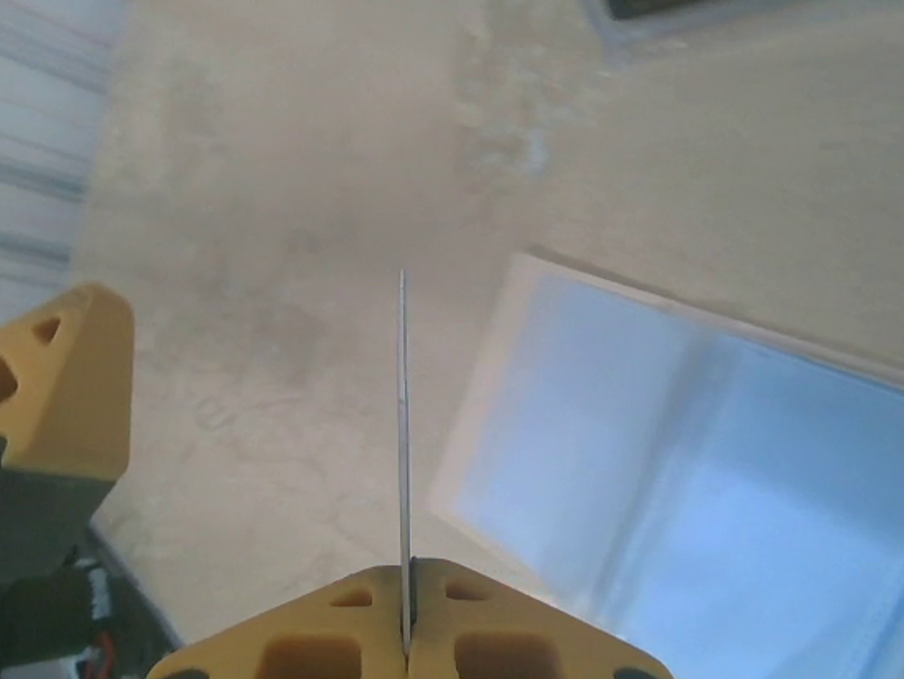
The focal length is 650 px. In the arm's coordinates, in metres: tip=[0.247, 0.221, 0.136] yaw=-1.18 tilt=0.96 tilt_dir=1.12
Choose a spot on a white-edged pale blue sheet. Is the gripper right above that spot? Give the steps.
White-edged pale blue sheet: at (708, 515)
Where the gripper would land: (719, 542)
Offset right in the picture ≈ -0.002 m
Offset up in the picture ≈ 0.007 m
Picture right, in the arm's axes = (cos(yaw), sin(yaw)) = (cos(-1.18), sin(-1.18)) = (0.381, -0.925)
Picture up, in the arm's axes = (-sin(yaw), cos(yaw)) = (0.925, 0.381)
Move = offset right × picture right + offset up × picture up = -0.002 × (0.381, -0.925) + 0.007 × (0.925, 0.381) = (0.006, 0.005) m
Goal = tip + move = (0.247, 0.221) + (0.006, 0.005) = (0.253, 0.226) m
Length of the move = √(0.006² + 0.005²) = 0.008 m
Lined up (within 0.02 m)? 0.008 < 0.02, so yes
